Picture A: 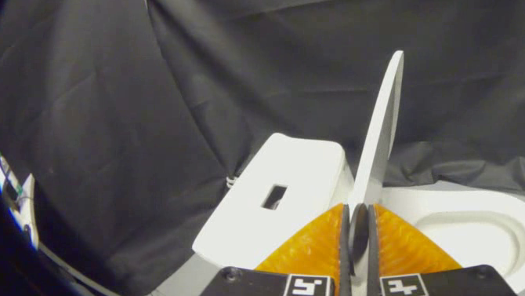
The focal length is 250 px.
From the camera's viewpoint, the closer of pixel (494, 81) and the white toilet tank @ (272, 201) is the white toilet tank @ (272, 201).
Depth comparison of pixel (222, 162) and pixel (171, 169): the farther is pixel (222, 162).
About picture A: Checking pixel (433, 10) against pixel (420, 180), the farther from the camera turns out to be pixel (420, 180).
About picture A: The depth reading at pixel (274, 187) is 47cm.
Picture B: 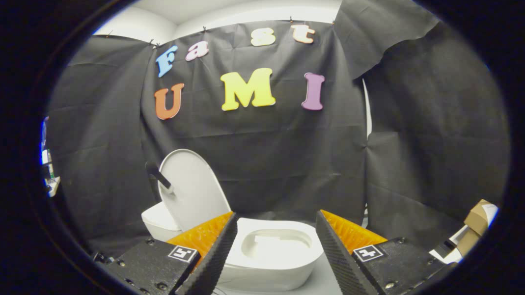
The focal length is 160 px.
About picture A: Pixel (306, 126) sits 122cm from the camera.
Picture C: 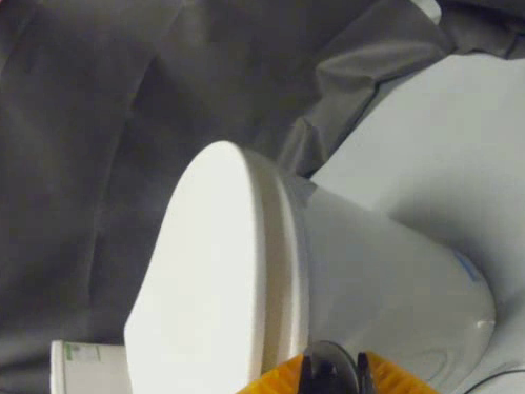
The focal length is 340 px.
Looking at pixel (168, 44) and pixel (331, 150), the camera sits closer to pixel (168, 44).
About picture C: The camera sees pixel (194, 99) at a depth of 88cm.
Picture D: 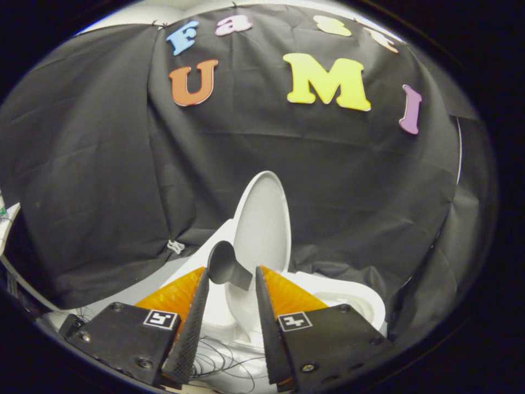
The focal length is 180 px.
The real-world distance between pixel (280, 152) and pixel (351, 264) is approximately 100cm.
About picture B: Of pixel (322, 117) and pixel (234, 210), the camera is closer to pixel (322, 117).
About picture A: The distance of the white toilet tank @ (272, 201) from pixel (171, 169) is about 104cm.
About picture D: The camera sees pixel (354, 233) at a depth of 98cm.
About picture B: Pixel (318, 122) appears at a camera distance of 107cm.
